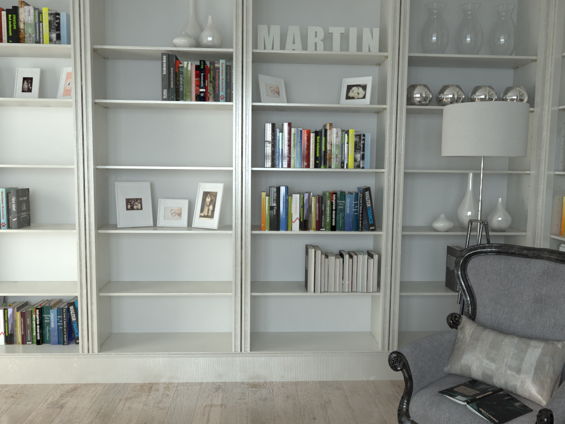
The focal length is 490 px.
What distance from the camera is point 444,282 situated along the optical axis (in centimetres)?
354

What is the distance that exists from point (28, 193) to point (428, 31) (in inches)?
113

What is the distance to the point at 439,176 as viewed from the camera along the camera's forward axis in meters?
3.52

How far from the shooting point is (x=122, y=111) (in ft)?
11.0

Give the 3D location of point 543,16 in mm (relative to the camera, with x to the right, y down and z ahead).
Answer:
(1643, -1233, 3084)

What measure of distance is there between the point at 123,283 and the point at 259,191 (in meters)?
1.14

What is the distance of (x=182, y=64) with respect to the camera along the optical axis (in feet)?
10.4

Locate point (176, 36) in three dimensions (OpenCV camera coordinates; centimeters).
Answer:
(-72, -120, 334)

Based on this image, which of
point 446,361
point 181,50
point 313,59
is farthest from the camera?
point 313,59

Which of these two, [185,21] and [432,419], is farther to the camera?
[185,21]

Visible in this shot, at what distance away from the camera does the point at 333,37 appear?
3.18 metres

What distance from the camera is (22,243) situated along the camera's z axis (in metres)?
3.41

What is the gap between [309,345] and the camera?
330cm

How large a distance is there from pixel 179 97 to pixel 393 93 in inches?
52.9

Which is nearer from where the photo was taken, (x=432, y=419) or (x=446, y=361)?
(x=432, y=419)

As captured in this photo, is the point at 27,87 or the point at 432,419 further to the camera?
the point at 27,87

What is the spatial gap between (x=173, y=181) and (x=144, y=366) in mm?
1245

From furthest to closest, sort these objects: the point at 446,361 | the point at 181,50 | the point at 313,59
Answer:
the point at 313,59, the point at 181,50, the point at 446,361

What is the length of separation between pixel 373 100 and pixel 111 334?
2.48 m

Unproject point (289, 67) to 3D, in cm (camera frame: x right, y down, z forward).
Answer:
(5, -100, 340)

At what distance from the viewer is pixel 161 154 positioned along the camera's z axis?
3406mm

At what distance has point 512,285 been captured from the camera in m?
2.37

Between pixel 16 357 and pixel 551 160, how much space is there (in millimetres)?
3619
